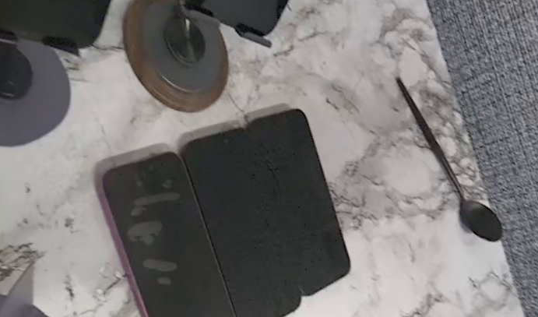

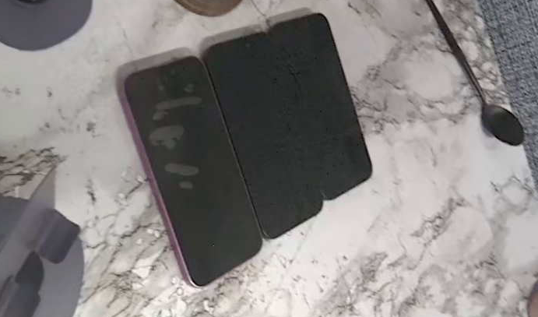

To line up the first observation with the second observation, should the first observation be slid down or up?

Up.

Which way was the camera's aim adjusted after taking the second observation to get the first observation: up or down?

Up.

